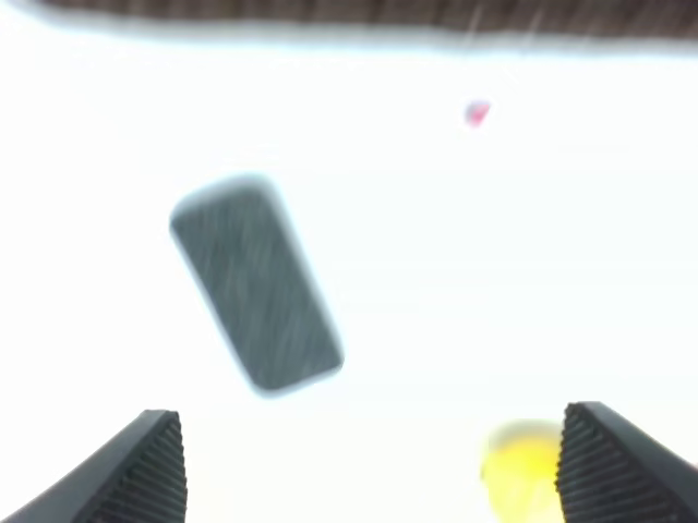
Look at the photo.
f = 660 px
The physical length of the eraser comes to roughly 0.103 meters.
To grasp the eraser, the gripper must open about 0.046 meters.
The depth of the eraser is 0.309 meters.
